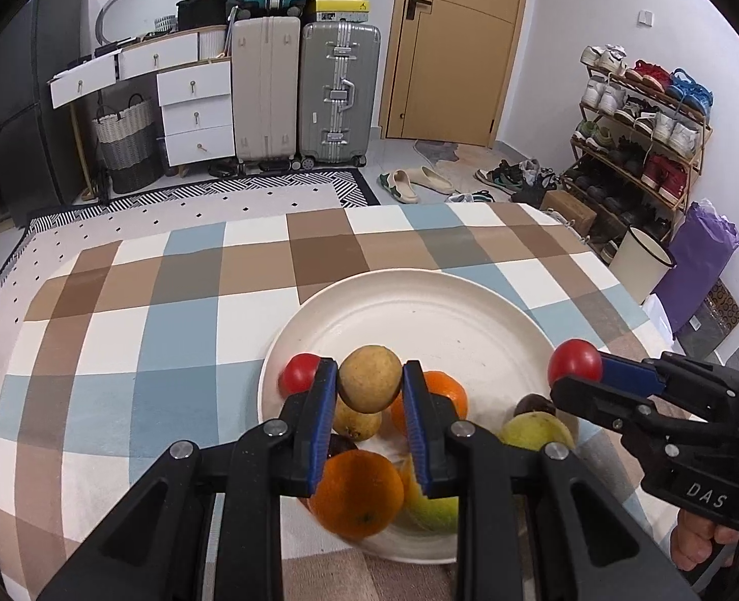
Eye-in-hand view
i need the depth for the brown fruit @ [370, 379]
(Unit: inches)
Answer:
That's 4.4 in.
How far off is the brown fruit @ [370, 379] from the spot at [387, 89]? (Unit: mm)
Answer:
The distance is about 2858 mm.
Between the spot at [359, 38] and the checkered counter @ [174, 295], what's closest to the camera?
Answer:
The checkered counter @ [174, 295] is closer.
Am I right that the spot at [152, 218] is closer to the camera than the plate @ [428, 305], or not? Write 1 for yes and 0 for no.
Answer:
0
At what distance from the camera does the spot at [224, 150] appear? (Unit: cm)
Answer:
Close to 163.5 cm.
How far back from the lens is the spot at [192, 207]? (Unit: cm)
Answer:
The spot at [192, 207] sits about 145.3 cm away.
